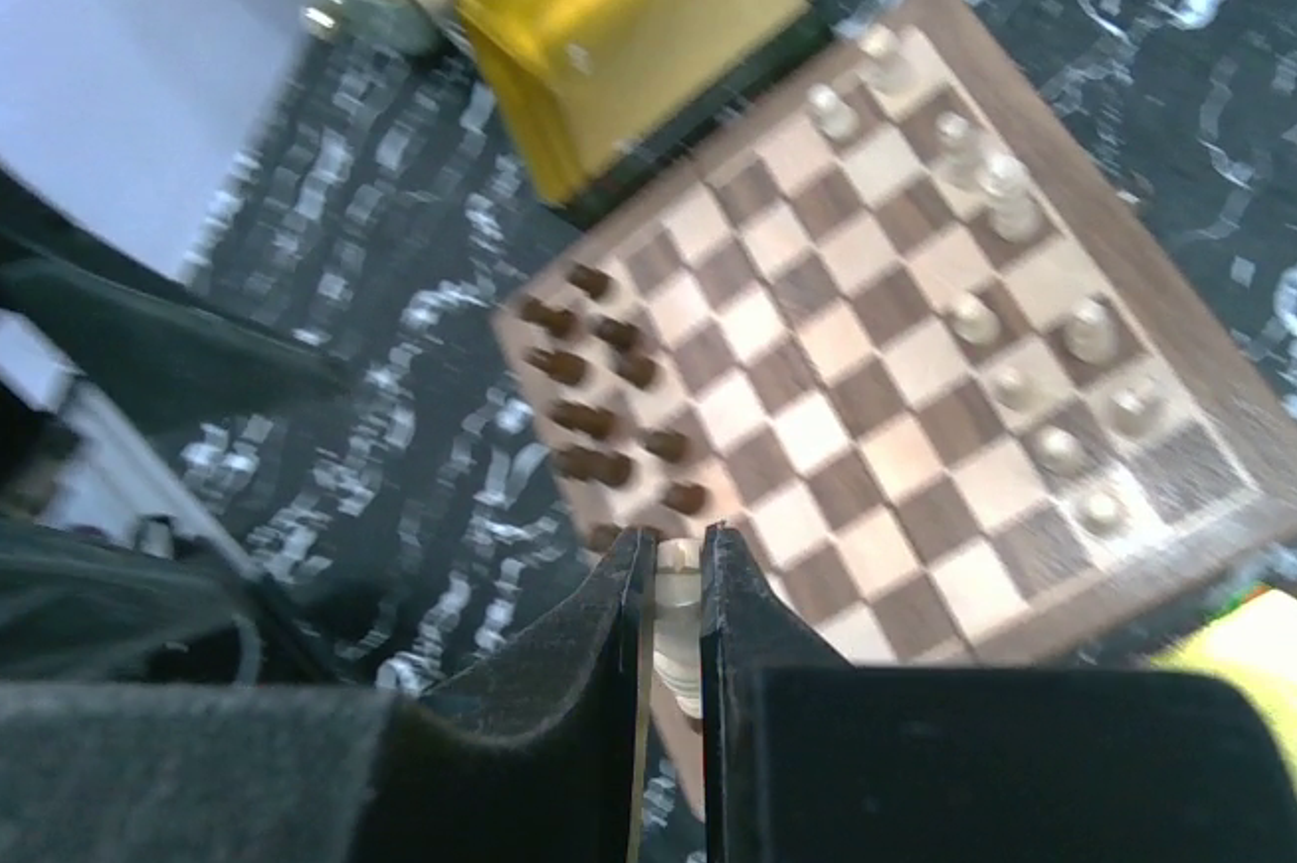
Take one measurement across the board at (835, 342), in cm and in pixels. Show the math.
Actual size ≈ 28.9 cm
Endpoints: (693, 156), (1069, 649)
Apparent size = √((1069 - 693)² + (649 - 156)²) = 620 px
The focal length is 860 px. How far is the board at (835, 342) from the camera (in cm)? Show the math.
Depth = focal length × actual size / apparent size = 860 × 28.9 / 620 = 40.1 cm
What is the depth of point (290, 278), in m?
0.602
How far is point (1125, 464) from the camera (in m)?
0.327
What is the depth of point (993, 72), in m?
0.376
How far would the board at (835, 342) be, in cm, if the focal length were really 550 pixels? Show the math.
Depth = focal length × actual size / apparent size = 550 × 28.9 / 620 = 25.6 cm
